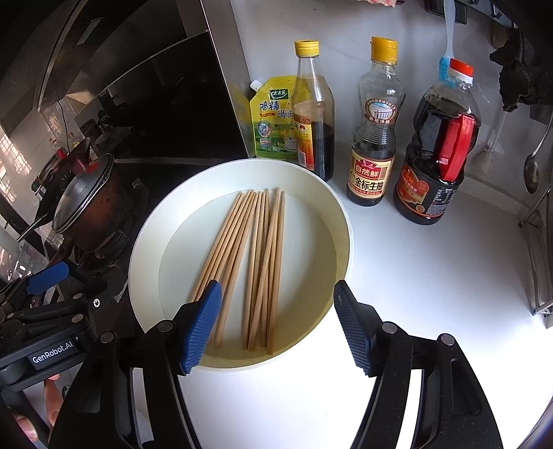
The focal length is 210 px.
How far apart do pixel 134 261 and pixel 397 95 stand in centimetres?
39.5

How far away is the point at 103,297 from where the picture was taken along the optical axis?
9.5 centimetres

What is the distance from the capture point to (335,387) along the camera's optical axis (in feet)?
0.650

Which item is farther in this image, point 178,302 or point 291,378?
point 178,302

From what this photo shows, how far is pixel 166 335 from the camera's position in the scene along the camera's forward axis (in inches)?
2.57

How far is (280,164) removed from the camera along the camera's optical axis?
0.300 m

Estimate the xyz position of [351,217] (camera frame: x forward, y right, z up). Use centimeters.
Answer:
(32.7, 11.7, 2.8)

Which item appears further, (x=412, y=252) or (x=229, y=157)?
(x=229, y=157)

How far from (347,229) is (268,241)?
10.9cm

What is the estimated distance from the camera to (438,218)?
0.910 ft

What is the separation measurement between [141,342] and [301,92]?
0.313 m

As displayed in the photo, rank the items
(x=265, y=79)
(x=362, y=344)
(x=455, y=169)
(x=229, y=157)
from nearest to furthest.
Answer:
1. (x=362, y=344)
2. (x=455, y=169)
3. (x=265, y=79)
4. (x=229, y=157)

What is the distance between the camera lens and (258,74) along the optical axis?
12.74 inches

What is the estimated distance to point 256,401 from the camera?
0.657 feet

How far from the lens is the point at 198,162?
478mm

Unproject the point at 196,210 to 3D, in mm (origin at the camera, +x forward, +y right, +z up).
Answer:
(349, -141, 43)

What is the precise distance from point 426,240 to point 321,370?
0.820 feet

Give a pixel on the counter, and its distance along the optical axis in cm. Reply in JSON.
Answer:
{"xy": [432, 294], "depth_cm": 23.4}
